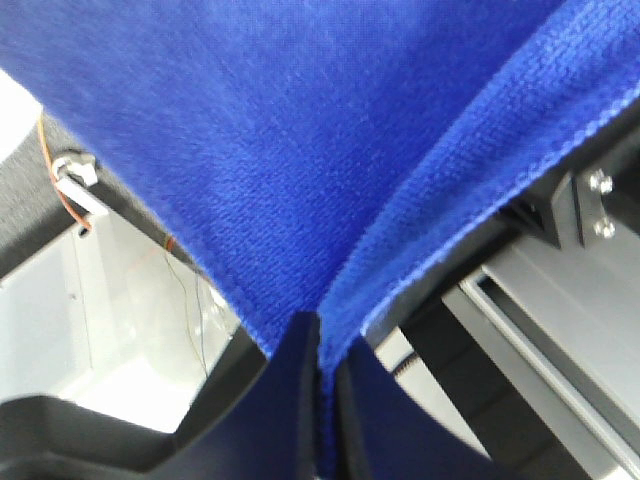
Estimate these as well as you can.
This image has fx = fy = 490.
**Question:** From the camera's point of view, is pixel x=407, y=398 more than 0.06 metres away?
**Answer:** Yes.

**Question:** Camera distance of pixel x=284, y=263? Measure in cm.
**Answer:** 13.8 centimetres from the camera.

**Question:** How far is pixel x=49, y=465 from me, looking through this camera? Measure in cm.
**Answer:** It's roughly 17.8 centimetres from the lens.

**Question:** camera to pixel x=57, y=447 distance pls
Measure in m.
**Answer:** About 0.181 metres from the camera.

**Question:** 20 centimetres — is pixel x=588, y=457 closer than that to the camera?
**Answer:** No.

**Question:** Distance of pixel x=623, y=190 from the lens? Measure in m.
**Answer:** Roughly 0.220 metres from the viewpoint.

